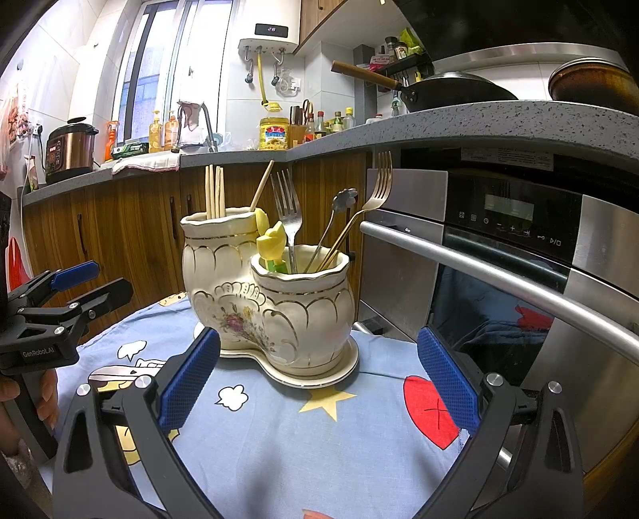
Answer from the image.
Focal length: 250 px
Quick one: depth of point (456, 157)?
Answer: 36.6 cm
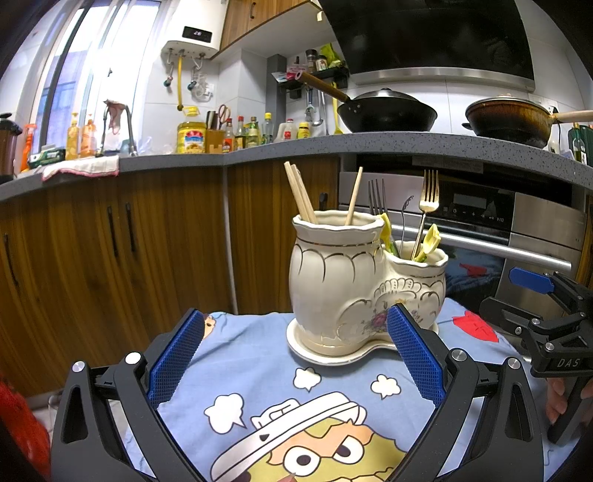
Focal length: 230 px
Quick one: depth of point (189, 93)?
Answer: 102.4 cm
